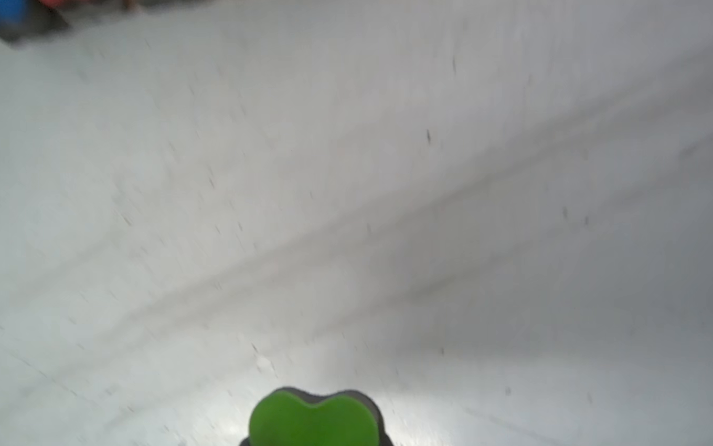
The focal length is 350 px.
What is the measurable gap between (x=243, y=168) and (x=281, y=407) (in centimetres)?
12.7

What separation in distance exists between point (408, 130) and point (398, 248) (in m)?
0.052

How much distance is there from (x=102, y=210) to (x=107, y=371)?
82 millimetres

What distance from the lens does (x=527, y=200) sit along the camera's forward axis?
6.68 inches

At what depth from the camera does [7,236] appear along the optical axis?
0.600 ft

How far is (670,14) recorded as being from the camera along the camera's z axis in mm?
174

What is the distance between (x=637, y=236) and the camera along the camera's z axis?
6.55 inches

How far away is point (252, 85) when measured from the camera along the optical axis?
7.14 inches

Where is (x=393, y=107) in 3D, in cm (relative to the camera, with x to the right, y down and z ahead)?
(1.6, -5.1, 17.7)

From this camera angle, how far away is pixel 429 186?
0.566 feet

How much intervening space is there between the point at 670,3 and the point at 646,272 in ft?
0.350

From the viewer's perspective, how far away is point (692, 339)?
0.162 metres

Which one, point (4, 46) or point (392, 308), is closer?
point (392, 308)

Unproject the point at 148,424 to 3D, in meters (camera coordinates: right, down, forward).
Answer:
(-0.112, 0.100, 0.169)

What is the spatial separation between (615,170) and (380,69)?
111 mm

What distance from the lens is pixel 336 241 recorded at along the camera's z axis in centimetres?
17.2

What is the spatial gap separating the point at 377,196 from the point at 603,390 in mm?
126

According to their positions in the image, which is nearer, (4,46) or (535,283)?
(535,283)

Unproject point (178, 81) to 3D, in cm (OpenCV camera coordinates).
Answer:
(-9.6, -7.0, 18.4)

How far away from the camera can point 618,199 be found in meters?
0.168

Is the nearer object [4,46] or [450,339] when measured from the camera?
[450,339]
